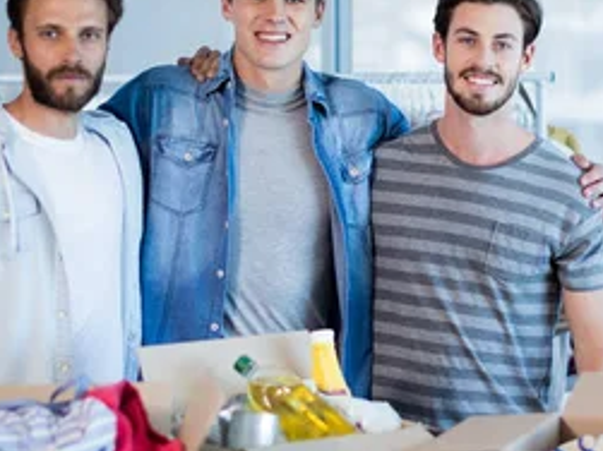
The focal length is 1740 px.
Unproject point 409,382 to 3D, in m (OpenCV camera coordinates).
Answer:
(0.17, 0.25, 2.74)

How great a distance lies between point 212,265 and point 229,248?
0.04 metres

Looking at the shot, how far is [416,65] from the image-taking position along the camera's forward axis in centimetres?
411

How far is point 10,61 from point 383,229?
1601 millimetres

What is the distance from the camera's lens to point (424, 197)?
110 inches

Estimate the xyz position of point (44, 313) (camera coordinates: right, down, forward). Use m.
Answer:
(-0.38, 0.13, 2.64)

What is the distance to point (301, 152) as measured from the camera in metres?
2.91

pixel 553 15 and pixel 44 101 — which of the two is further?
pixel 553 15

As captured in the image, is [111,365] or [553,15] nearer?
[111,365]

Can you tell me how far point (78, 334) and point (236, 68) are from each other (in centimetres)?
57

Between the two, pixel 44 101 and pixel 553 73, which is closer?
pixel 44 101

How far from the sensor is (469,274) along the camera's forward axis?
2719 mm

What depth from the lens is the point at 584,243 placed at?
273 centimetres

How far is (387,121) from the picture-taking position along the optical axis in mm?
2996

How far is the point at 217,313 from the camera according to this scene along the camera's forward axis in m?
2.83

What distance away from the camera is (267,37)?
9.38 ft

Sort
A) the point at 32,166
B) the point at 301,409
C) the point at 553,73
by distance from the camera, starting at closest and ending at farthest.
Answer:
the point at 301,409, the point at 32,166, the point at 553,73

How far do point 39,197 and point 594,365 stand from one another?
0.90m

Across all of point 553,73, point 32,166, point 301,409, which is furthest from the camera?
point 553,73

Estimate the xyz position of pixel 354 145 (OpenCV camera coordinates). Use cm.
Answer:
(9, -13, 291)

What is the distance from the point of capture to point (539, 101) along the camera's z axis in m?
3.71

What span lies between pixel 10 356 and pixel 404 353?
605 millimetres

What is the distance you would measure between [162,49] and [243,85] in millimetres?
1254
